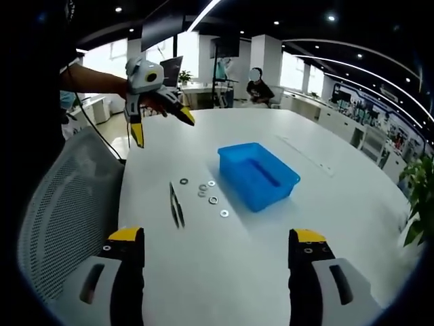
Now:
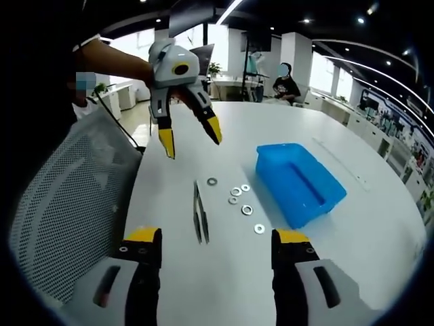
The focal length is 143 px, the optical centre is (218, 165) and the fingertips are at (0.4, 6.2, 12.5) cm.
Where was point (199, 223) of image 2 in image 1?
[176, 213]
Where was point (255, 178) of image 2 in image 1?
[219, 175]
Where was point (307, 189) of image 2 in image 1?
[265, 179]
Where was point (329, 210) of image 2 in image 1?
[287, 195]
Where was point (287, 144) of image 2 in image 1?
[246, 144]
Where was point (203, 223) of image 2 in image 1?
[179, 213]
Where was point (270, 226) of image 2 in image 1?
[233, 210]
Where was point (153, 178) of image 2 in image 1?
[134, 182]
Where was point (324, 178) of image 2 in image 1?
[279, 168]
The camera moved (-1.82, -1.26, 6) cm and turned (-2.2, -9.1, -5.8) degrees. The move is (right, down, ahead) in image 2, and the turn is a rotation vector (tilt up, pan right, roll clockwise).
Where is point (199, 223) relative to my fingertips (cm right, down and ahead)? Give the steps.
In image 1: (176, 213)
Lens distortion: small
Corrected for the turn = (176, 213) rotated by (2.2, 9.1, 5.8) degrees = (196, 202)
Disparity in y = 202 − 223 = -21 px
Pixels from centre = 202 − 165 = 37 px
Depth = (focal length × move down − pixels from centre × move ahead) ÷ disparity = (143 × (-1.26) − 37 × 6) ÷ (-21) = (-180.18 − 222) ÷ (-21) = -402.18 ÷ (-21) = 19.2 cm
Right of the camera ≈ -2.7 cm
Down from the camera ≈ 8.2 cm
Offset = (right, down, depth) − fingertips = (-2.7, 8.2, 19.2) − (0.4, 6.2, 12.5) = (-3.1, 2.0, 6.7) cm
Would closing now pinch that exact spot? no
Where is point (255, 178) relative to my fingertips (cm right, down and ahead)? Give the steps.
In image 1: (219, 175)
Lens distortion: too large to triangulate
Depth ≈ 27.6 cm
Right of the camera ≈ 7.4 cm
Down from the camera ≈ 2.6 cm
Offset = (right, down, depth) − fingertips = (7.4, 2.6, 27.6) − (0.4, 6.2, 12.5) = (7.0, -3.6, 15.1) cm
Would closing now pinch that exact spot? no
